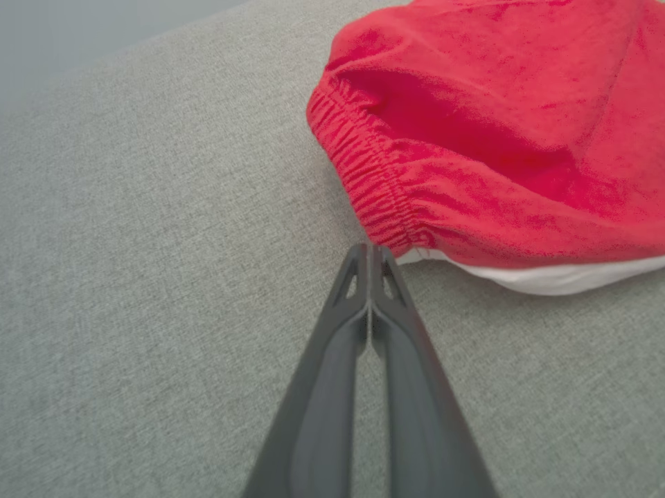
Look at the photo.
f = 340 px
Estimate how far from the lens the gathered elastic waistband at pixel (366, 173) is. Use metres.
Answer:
0.119
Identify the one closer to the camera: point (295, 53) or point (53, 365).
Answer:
point (53, 365)
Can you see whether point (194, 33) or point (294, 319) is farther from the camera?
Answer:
point (194, 33)
